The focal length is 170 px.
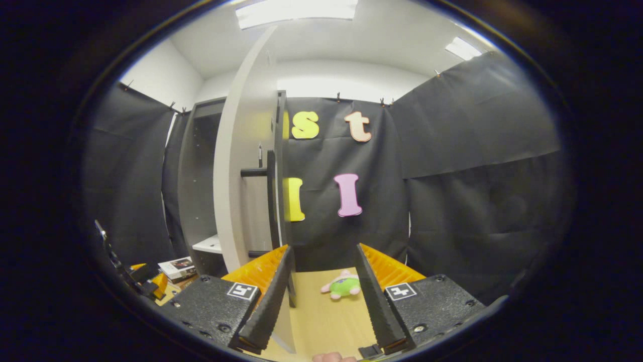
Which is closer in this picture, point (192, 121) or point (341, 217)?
point (192, 121)

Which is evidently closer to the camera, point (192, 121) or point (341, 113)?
point (192, 121)

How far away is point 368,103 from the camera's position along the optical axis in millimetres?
1113

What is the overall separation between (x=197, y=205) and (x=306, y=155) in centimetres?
74.6

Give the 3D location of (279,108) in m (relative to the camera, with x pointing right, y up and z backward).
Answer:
(-0.150, 0.299, -0.490)

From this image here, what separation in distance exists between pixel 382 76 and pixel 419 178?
1184mm

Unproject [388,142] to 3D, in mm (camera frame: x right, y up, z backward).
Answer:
(479, 343, -1053)

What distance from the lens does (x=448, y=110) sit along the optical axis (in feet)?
1.974

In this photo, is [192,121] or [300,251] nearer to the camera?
[192,121]

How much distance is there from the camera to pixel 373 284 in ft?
0.266

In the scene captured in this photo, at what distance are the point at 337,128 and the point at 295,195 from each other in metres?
0.609

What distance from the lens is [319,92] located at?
113.2cm

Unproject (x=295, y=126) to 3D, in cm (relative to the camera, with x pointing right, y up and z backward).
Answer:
(-18.7, 46.4, -106.5)

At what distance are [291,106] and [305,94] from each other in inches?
7.92

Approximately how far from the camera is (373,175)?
3.416ft

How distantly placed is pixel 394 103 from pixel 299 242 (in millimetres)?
1336

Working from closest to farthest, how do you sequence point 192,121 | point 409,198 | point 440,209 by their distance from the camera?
point 192,121 → point 440,209 → point 409,198

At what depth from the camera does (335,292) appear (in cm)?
58.6

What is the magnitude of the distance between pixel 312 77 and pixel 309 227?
1423mm

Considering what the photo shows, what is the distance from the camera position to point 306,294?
25.36 inches

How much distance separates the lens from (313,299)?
0.591 meters

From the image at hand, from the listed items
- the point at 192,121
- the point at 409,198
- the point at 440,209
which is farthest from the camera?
the point at 409,198

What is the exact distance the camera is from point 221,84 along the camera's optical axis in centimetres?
130.5
